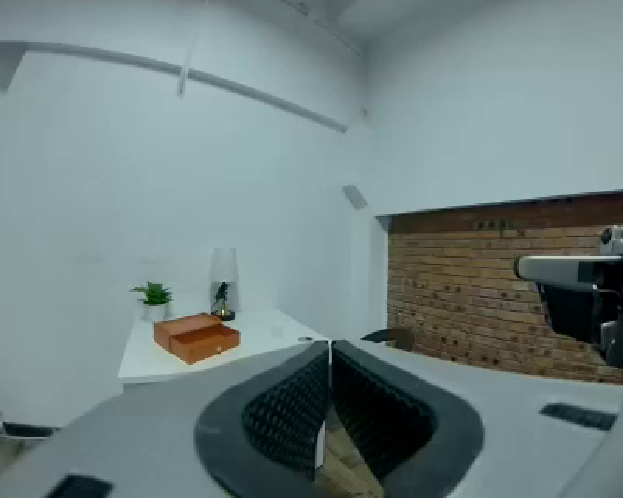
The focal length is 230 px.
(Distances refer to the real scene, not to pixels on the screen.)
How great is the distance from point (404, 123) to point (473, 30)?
869mm

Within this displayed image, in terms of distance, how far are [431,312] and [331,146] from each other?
148.2 centimetres

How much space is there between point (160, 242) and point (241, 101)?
40.00 inches

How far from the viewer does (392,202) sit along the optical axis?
5.433ft

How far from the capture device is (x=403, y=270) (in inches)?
70.06

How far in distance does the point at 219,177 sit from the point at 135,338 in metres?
0.949

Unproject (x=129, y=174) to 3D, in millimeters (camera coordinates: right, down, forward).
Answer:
(-965, -373, 1041)

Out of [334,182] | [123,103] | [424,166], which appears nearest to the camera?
[123,103]

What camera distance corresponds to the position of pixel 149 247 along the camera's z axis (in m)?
1.124

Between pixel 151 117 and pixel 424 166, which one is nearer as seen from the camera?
pixel 151 117

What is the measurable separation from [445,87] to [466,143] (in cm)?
47.4

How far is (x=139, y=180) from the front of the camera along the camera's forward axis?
107.1cm

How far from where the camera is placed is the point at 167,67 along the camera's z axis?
1.047m

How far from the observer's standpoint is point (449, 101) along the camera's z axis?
123.6cm

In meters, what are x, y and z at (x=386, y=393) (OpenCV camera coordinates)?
(0.025, 0.050, 0.072)

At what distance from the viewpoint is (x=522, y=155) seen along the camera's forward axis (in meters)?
0.924

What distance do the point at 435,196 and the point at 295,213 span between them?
943 millimetres

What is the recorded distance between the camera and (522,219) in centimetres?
105.7

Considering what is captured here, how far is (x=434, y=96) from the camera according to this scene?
1.327 meters

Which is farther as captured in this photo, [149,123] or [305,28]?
[305,28]

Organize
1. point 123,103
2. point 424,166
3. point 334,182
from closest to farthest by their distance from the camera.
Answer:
point 123,103 < point 424,166 < point 334,182

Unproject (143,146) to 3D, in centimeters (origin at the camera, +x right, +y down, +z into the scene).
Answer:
(-92.1, -53.7, 106.5)

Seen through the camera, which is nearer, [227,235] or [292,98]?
[227,235]
